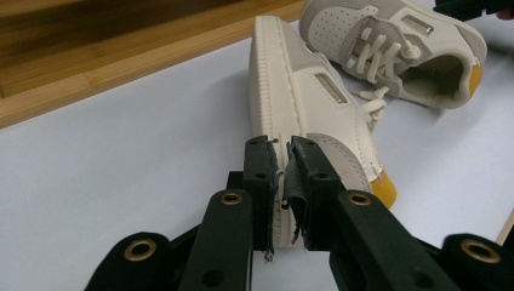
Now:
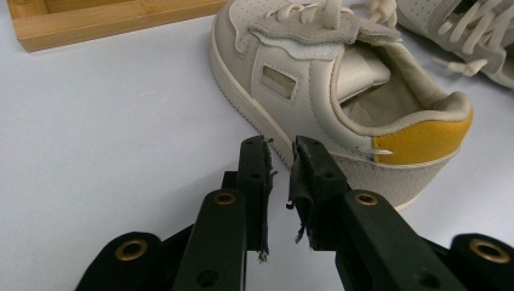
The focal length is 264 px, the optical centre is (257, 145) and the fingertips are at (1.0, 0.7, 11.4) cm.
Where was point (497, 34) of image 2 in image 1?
[388, 67]
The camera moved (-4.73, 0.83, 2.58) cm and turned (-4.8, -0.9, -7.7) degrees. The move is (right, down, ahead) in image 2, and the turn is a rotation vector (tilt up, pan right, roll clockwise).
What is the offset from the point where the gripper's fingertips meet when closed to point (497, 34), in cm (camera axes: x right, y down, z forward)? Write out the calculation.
Match in image 1: (388, 67)
Lens distortion: small
Corrected for the turn = (388, 67) rotated by (4.8, 0.9, 7.7) degrees = (408, 61)
Parallax in x = 408 − 497 = -89 px
Pixels from centre = 408 − 257 = 151 px
Depth = (focal length × move right − pixels from centre × move ahead) ÷ parallax = (264 × (-4.73) − 151 × 2.58) ÷ (-89) = (-1248.72 − 389.58) ÷ (-89) = -1638.3 ÷ (-89) = 18.4 cm
Right of the camera ≈ 16.9 cm
Down from the camera ≈ -7.8 cm
Offset = (right, down, depth) − fingertips = (16.9, -7.8, 18.4) − (1.0, 0.7, 11.4) = (15.9, -8.5, 7.0) cm
Between the fingers? no
